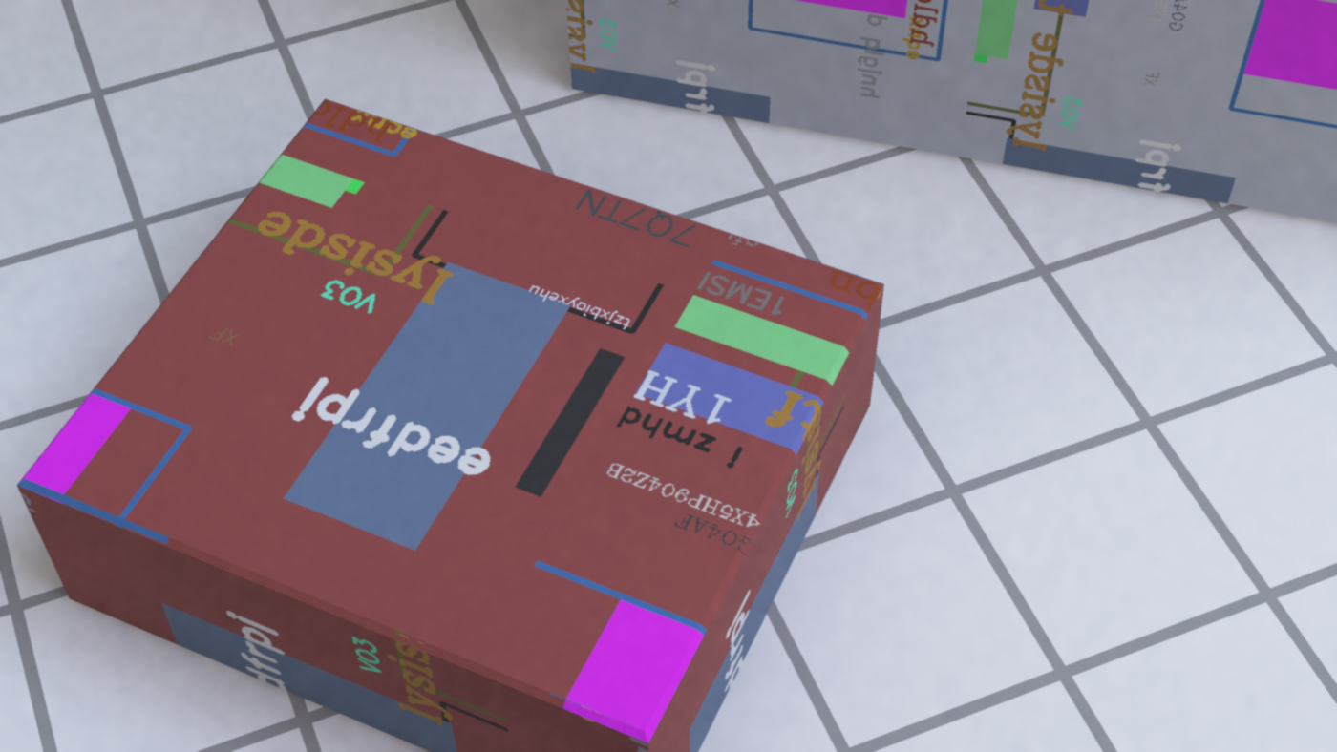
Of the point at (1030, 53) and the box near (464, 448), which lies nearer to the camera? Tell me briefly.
The box near (464, 448) is closer.
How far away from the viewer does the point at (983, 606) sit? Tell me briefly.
The point at (983, 606) sits about 26.1 cm away.
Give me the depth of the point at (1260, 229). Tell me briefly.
I'd say 30.1 cm.
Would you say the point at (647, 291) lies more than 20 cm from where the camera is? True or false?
True
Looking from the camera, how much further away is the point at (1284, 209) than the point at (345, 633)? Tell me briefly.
About 6.9 cm.
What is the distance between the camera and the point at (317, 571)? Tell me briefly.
23.2 cm, roughly.
